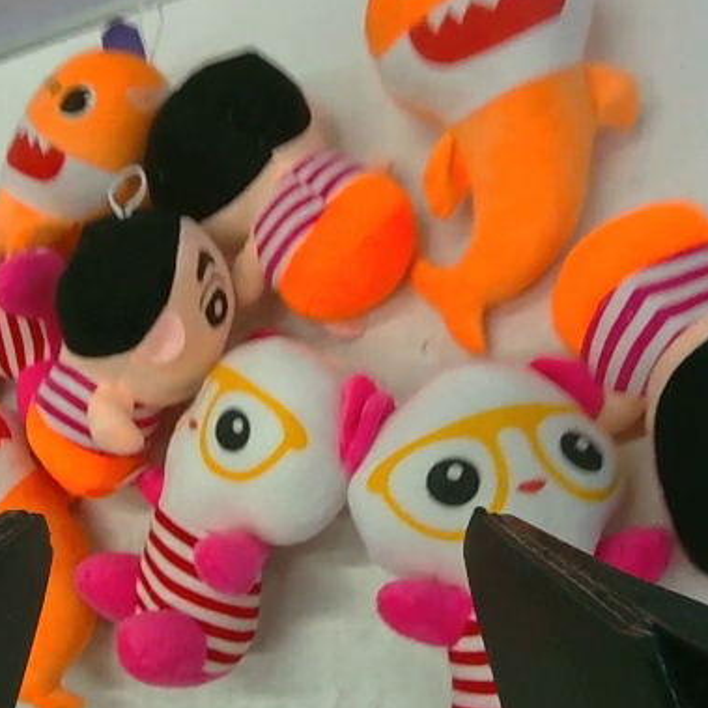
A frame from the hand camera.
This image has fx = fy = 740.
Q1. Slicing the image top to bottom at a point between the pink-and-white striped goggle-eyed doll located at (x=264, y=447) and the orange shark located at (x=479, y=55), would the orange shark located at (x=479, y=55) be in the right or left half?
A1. right

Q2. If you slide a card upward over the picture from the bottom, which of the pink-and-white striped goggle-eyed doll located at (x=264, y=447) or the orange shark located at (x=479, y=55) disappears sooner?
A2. the pink-and-white striped goggle-eyed doll

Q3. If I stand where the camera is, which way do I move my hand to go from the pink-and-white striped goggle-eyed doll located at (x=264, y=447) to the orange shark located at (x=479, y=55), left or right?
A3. right

